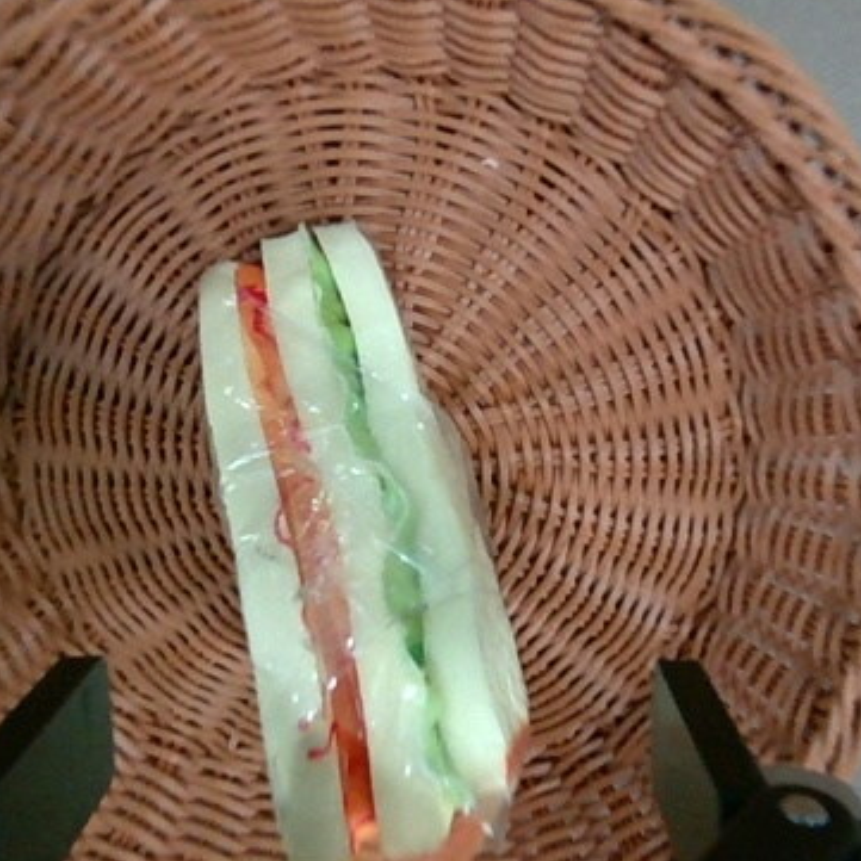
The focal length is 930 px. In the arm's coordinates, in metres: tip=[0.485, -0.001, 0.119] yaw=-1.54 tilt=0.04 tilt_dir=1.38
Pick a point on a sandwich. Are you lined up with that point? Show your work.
Sandwich: at (358, 580)
Spot straight below the gripper: (400, 623)
Gap right in the picture ≈ -0.009 m
Gap up in the picture ≈ 0.007 m
Picture right, in the arm's axes = (cos(yaw), sin(yaw)) = (cos(-1.54), sin(-1.54)) = (0.031, -1.000)
Picture up, in the arm's axes = (-sin(yaw), cos(yaw)) = (1.000, 0.031)
Move = gap right × picture right + gap up × picture up = -0.009 × (0.031, -1.000) + 0.007 × (1.000, 0.031) = (0.007, 0.009) m
New position = tip + move = (0.485, -0.001) + (0.007, 0.009) = (0.492, 0.008) m
Distance to move = √(0.007² + 0.009²) = 0.011 m
Lined up (within 0.02 m)? 0.011 < 0.02, so yes
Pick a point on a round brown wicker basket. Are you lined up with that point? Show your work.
Round brown wicker basket: at (690, 270)
Spot straight below the gripper: (400, 623)
Gap right in the picture ≈ 0.074 m
Gap up in the picture ≈ 0.066 m
Picture right, in the arm's axes = (cos(yaw), sin(yaw)) = (cos(-1.54), sin(-1.54)) = (0.031, -1.000)
Picture up, in the arm's axes = (-sin(yaw), cos(yaw)) = (1.000, 0.031)
Move = gap right × picture right + gap up × picture up = 0.074 × (0.031, -1.000) + 0.066 × (1.000, 0.031) = (0.068, -0.072) m
New position = tip + move = (0.485, -0.001) + (0.068, -0.072) = (0.553, -0.073) m
Distance to move = √(0.068² + (-0.072)²) = 0.099 m
Lined up (within 0.02 m)? 0.099 ≥ 0.02, so no
